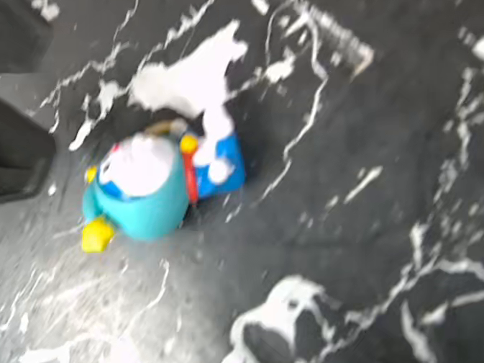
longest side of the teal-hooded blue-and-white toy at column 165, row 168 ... 53mm.
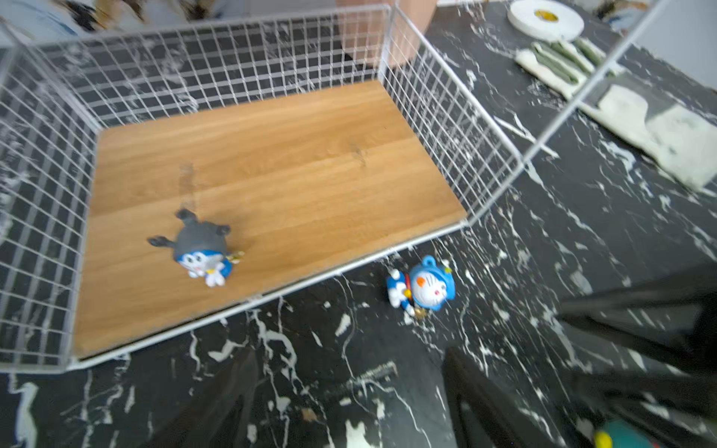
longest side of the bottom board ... 286mm.
